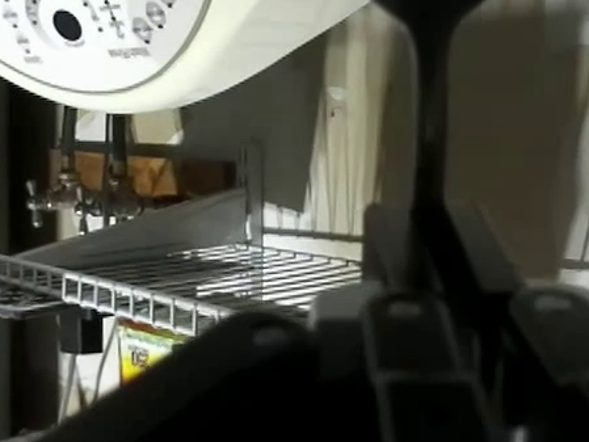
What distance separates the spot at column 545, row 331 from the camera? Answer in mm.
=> 124 mm.
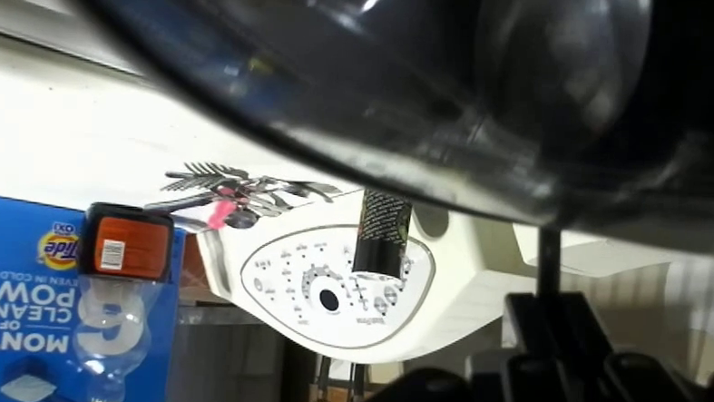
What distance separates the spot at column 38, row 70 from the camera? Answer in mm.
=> 399 mm.
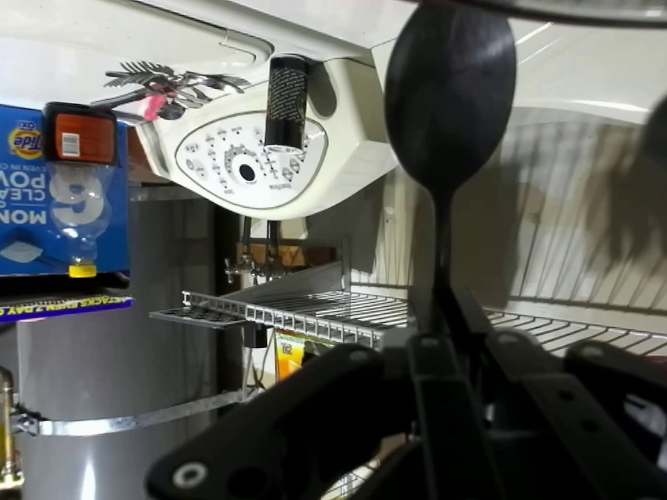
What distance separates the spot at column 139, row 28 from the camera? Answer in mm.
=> 432 mm.
